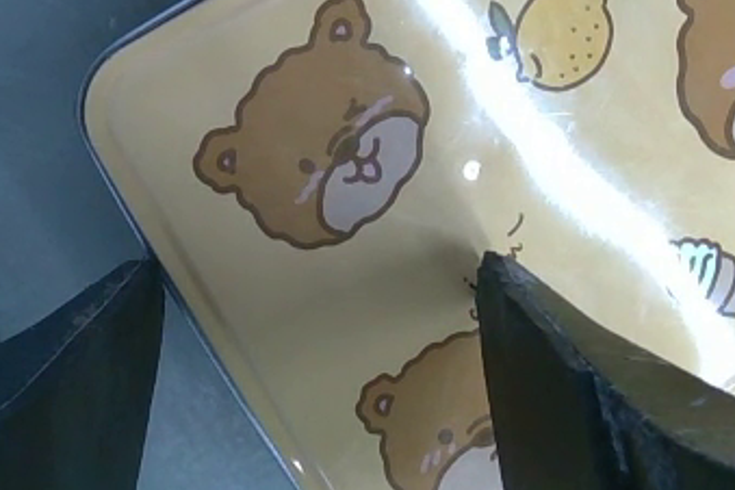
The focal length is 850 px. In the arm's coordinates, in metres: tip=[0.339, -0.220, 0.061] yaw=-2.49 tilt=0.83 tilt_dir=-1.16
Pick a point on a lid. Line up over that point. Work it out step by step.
Lid: pixel (658, 44)
Spot straight below the gripper: (315, 279)
Gap right in the picture ≈ 0.061 m
Gap up in the picture ≈ 0.040 m
Picture right, in the arm's axes = (cos(yaw), sin(yaw)) = (cos(-2.49), sin(-2.49)) = (-0.795, -0.606)
Picture up, in the arm's axes = (-sin(yaw), cos(yaw)) = (0.606, -0.795)
Move = gap right × picture right + gap up × picture up = 0.061 × (-0.795, -0.606) + 0.040 × (0.606, -0.795) = (-0.024, -0.069) m
Target = tip + move = (0.339, -0.220) + (-0.024, -0.069) = (0.315, -0.289) m
Distance to move = √((-0.024)² + (-0.069)²) = 0.073 m
Already lined up (within 0.02 m)? 0.073 ≥ 0.02, so no
